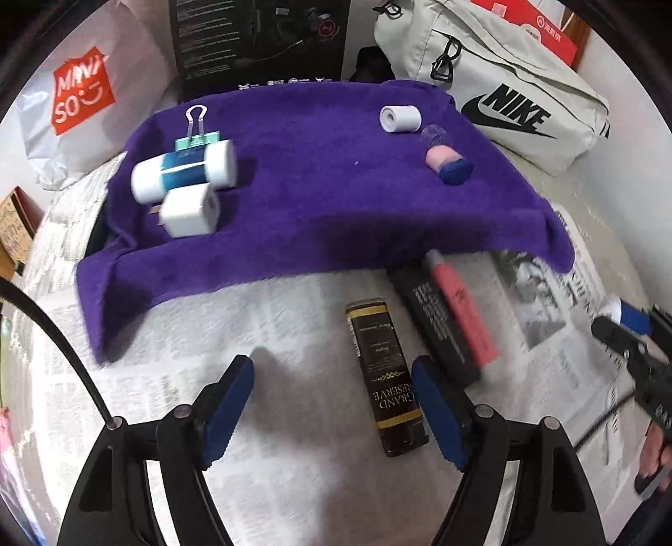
1. Quick one: point (136, 271) or point (129, 155), which is farther out from the camera? Return JSON.
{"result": "point (129, 155)"}
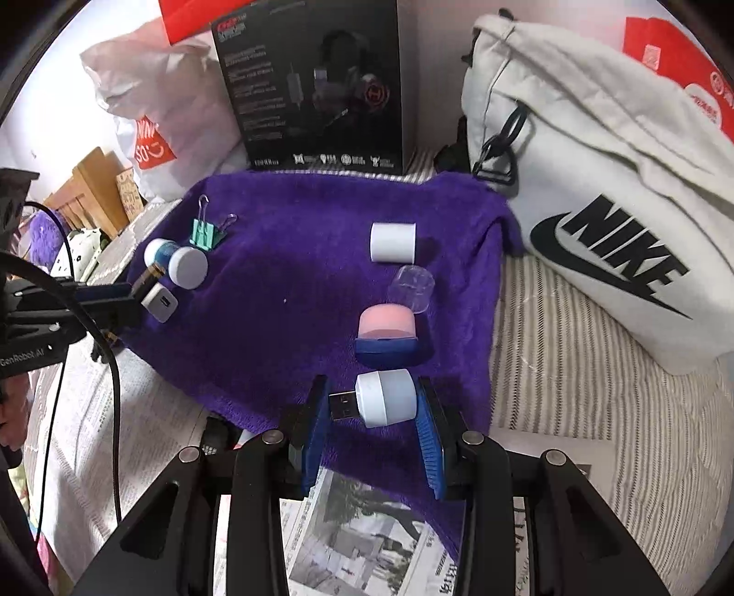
2. Quick one: point (302, 179) or point (334, 449), which is farther out from the camera? Return JSON.
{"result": "point (302, 179)"}
